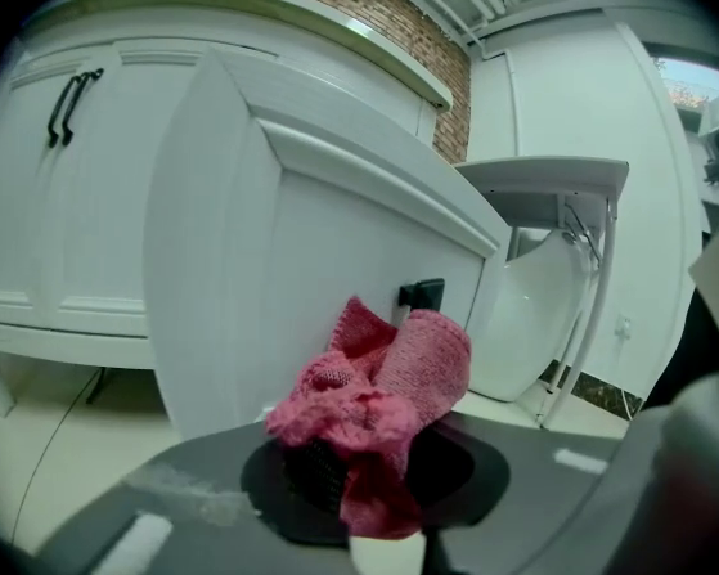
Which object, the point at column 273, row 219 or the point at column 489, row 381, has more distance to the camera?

The point at column 489, row 381

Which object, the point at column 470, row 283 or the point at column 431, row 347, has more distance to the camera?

The point at column 470, row 283

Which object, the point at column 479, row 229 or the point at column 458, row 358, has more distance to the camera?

The point at column 479, row 229

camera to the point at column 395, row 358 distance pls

7.6 centimeters

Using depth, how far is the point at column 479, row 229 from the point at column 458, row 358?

12.4 centimeters

